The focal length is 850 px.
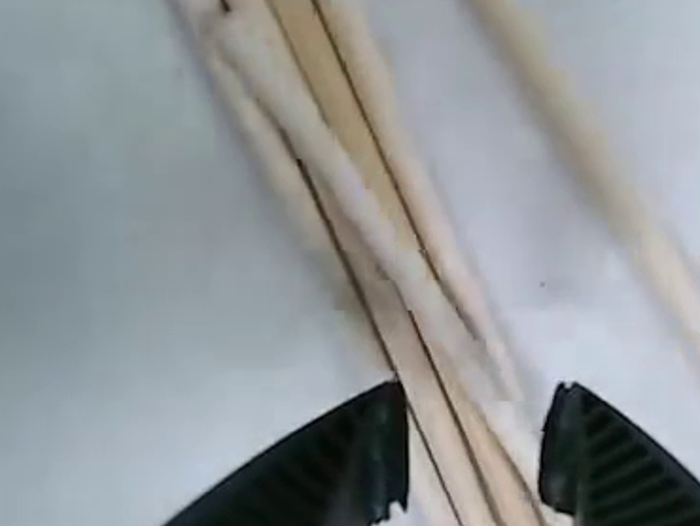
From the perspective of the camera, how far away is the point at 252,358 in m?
0.157

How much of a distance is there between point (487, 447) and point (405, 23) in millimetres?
76

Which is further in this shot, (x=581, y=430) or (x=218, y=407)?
(x=218, y=407)

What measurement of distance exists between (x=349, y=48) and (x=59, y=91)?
4.8cm

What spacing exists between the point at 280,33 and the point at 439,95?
0.090 ft

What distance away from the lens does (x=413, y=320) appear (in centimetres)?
15.1

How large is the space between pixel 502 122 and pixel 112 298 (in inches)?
2.94

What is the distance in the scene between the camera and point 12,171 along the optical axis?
15.1 centimetres

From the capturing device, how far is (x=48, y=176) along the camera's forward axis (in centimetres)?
15.1

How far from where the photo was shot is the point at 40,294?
0.514 feet

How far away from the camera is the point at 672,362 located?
0.493 ft

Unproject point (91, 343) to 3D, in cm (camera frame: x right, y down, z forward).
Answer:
(-4.6, 1.4, 15.8)

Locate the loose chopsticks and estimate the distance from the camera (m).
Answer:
(366,265), 0.150 m

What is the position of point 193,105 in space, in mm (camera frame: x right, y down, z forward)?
(-26, -26, 146)

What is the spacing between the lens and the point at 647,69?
13.7cm

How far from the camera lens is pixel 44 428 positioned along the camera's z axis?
0.536ft
